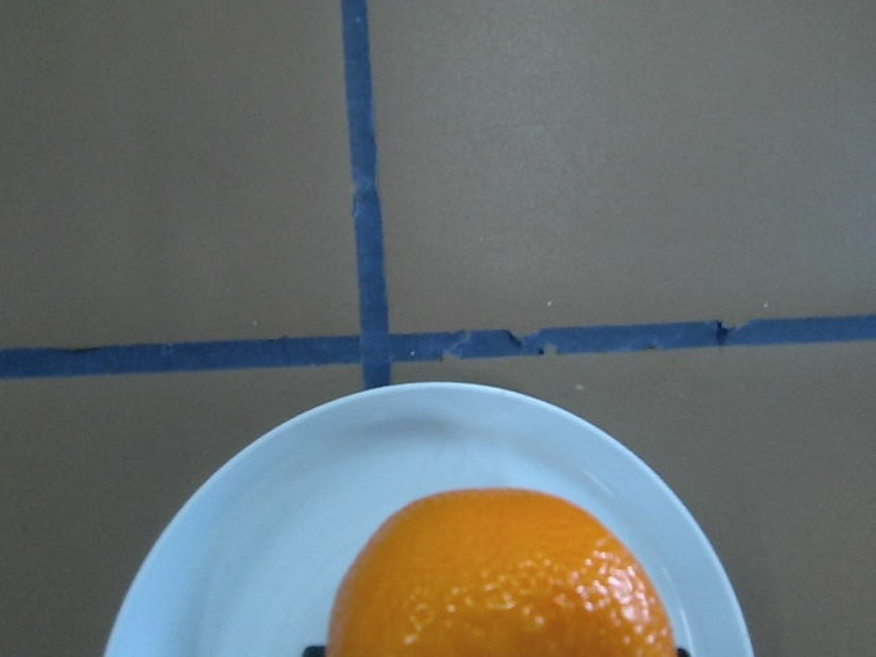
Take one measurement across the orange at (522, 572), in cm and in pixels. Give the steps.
Real size ≈ 7.6 cm
Edges: (348, 572), (643, 572)
Size in pixels = 643 − 348 = 295 px
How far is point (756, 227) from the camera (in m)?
0.24
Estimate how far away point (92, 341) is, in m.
0.21
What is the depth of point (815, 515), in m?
0.22
